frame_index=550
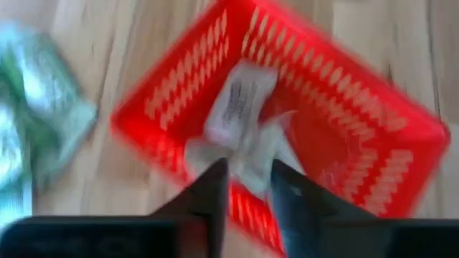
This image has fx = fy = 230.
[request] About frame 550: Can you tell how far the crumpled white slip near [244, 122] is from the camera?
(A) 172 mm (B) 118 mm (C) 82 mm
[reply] A
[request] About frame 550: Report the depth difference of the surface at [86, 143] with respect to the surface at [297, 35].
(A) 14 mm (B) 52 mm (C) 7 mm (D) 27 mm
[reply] D
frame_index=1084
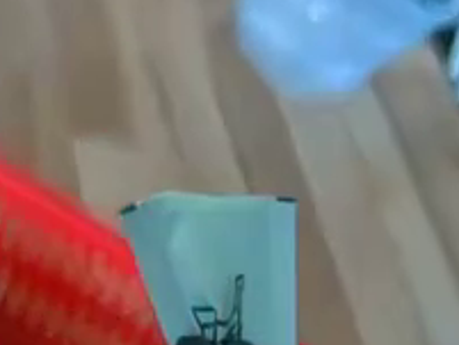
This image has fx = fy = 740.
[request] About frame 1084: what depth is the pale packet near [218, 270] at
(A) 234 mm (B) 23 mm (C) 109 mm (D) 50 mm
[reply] C
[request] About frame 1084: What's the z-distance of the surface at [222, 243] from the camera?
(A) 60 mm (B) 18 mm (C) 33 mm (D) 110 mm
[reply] D
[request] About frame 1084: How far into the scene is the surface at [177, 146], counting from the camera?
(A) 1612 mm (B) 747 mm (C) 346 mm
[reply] C
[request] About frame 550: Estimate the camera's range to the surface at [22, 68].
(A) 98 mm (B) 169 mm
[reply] B
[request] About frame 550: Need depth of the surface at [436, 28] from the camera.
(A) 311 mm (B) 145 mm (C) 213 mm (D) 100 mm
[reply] C
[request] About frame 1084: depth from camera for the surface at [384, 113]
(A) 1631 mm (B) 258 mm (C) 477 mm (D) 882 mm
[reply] C
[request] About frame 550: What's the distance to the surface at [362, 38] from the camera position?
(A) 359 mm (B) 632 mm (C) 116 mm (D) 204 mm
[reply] D
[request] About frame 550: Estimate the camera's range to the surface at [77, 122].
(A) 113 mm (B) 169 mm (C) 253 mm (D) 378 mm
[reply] B
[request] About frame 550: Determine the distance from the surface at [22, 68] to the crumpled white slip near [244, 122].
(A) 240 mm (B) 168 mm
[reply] B
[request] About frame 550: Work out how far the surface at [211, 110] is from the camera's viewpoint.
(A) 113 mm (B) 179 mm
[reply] B
